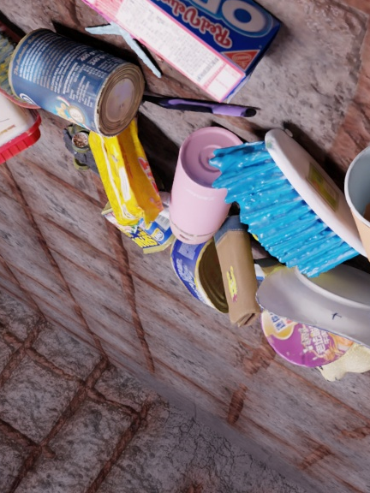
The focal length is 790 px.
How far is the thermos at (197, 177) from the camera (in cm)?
82.2
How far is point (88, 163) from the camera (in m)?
0.921
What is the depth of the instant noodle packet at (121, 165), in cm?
85.0
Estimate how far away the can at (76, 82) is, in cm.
75.5
